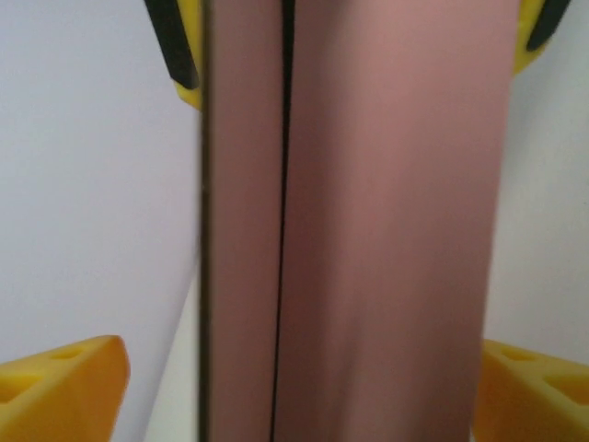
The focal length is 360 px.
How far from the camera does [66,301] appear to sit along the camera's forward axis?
53.4cm

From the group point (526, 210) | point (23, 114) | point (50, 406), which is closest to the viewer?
point (50, 406)

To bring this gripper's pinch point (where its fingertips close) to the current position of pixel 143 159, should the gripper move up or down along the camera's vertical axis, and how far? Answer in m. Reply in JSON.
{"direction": "up", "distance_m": 0.131}

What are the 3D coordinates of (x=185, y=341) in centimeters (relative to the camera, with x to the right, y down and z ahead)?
(-15.9, 18.0, 53.9)

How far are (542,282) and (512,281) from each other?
0.046 feet

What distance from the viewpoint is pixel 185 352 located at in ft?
1.731

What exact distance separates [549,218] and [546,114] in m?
0.060

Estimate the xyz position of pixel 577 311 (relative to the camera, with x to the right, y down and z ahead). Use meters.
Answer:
(0.128, 0.041, 0.160)

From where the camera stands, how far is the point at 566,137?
184 millimetres

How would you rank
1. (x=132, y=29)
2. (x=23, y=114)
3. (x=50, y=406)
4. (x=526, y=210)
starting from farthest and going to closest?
1. (x=132, y=29)
2. (x=23, y=114)
3. (x=526, y=210)
4. (x=50, y=406)

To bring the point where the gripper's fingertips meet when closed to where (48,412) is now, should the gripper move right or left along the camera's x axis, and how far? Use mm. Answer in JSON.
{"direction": "left", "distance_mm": 46}

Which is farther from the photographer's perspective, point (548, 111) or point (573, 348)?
point (548, 111)

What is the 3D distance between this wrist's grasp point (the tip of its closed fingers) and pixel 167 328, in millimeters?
586

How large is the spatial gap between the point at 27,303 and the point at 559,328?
61.0cm

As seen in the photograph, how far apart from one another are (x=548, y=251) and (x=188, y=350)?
473mm

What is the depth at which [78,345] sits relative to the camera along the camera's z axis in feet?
0.275

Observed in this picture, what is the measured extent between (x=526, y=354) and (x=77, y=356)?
0.099 meters

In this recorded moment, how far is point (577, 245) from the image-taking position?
0.167m

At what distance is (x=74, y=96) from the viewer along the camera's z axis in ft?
1.656

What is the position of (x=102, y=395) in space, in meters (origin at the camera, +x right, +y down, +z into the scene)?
(-0.044, 0.040, 0.083)

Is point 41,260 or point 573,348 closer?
point 573,348

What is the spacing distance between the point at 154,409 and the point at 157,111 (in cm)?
47.3

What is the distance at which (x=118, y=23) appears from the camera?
20.49 inches

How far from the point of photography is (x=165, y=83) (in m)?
0.566

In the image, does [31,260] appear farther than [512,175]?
Yes

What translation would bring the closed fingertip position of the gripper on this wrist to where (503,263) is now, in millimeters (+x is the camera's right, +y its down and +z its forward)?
(112, -12, 99)

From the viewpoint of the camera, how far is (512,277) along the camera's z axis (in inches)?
7.35
